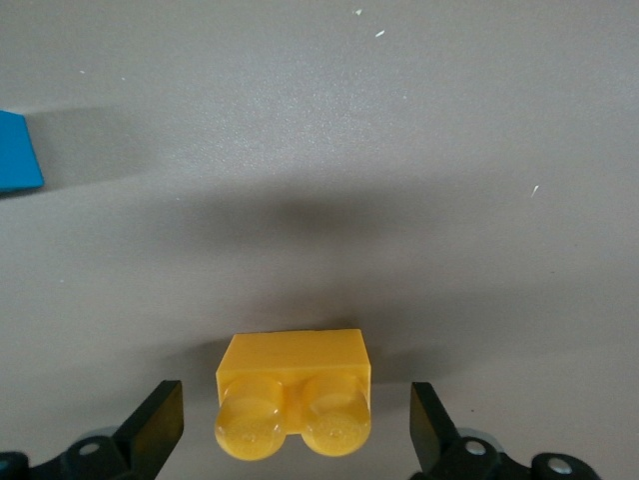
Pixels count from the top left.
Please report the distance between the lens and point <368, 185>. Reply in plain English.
I'd estimate 18.0 centimeters.
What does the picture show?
A yellow toy brick with two round studs sits between two black gripper fingers on a grey surface, with part of a blue object at the left edge.
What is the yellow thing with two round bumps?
It is a toy building brick.
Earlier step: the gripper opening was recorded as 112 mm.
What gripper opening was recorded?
112 mm
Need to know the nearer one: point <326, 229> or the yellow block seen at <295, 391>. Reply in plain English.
That's the yellow block seen at <295, 391>.
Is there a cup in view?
No, there is no cup in view.
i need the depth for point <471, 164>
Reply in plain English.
Maybe 18.0 centimeters.
